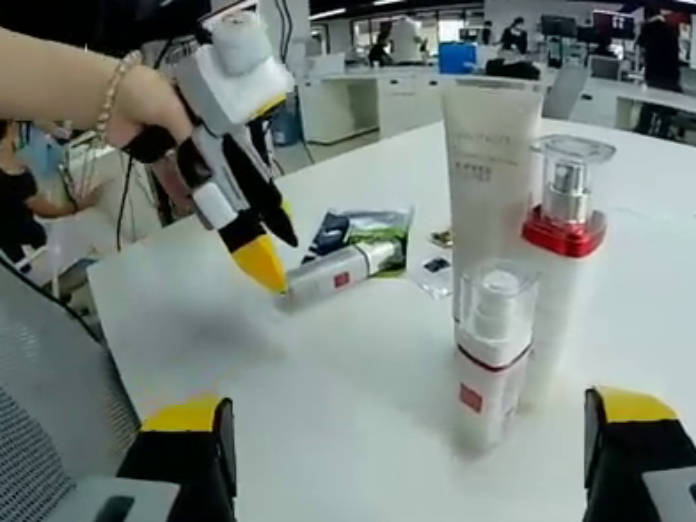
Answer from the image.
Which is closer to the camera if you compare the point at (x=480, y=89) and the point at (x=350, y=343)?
The point at (x=480, y=89)
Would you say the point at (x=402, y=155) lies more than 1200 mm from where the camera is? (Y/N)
N
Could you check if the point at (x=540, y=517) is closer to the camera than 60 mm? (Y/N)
N
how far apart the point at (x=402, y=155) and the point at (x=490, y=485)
662 mm
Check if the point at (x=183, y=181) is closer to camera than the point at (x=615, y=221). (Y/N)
Y
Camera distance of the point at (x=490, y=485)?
174 mm
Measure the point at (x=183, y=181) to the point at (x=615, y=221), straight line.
487 mm
